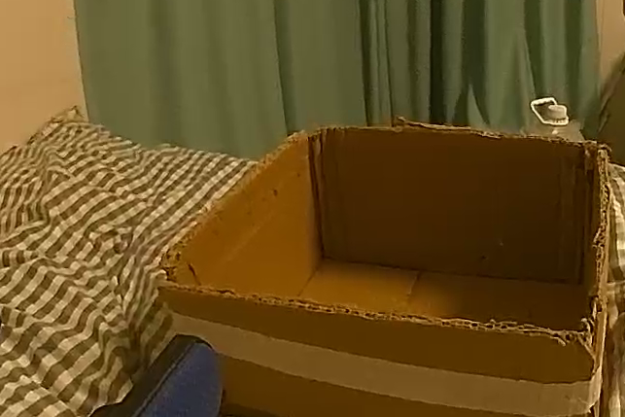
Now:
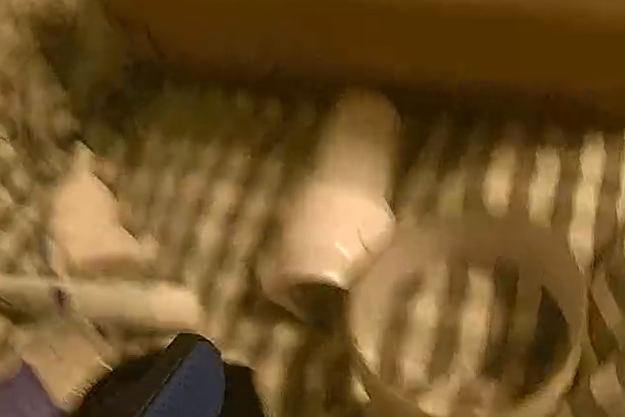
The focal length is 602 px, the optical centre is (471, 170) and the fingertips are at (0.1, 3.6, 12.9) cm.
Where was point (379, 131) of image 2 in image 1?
out of view
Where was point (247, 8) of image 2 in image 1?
[305, 389]
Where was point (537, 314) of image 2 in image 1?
out of view
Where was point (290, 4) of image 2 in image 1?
[337, 393]
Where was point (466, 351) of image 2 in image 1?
out of view
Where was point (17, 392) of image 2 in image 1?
out of view
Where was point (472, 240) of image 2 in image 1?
out of view
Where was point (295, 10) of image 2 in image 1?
[340, 397]
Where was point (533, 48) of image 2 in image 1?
out of view
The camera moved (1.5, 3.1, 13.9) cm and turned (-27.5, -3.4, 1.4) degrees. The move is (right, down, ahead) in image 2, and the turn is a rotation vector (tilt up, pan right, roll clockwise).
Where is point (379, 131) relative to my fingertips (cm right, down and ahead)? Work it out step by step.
In image 1: out of view, so can't triangulate
Estimated depth ≈ 25.6 cm
Right of the camera = (x − centre x) × depth ÷ focal length = (379 − 471) × 25.6 ÷ 602 = -3.9 cm
Down from the camera = (y − centre y) × depth ÷ focal length = (131 − 170) × 25.6 ÷ 602 = -1.7 cm
From the fingertips = (right, down, depth) − fingertips = (-3.9, -1.7, 25.6) − (0.1, 3.6, 12.9) = (-4.0, -5.3, 12.7) cm
Between the fingers? no
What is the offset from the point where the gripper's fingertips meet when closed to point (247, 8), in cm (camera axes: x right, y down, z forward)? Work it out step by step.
In image 1: (305, 389)
Lens distortion: noticeable, but triangulation still works here
With the camera's turn undone = (305, 389) rotated by (27.5, 3.4, -1.4) degrees = (353, 93)
Shift in x = 353 − 247 = 106 px
Pixels from centre = 353 − 471 = -118 px
Depth = (focal length × move right − pixels from centre × move ahead) ÷ shift = (602 × 1.5 − (-118) × 13.9) ÷ 106 = (903 − (-1640.2)) ÷ 106 = 2543.2 ÷ 106 = 24.0 cm
Right of the camera ≈ -9.7 cm
Down from the camera ≈ -7.0 cm
From the fingertips = (right, down, depth) − fingertips = (-9.7, -7.0, 24.0) − (0.1, 3.6, 12.9) = (-9.8, -10.6, 11.1) cm
Between the fingers? no
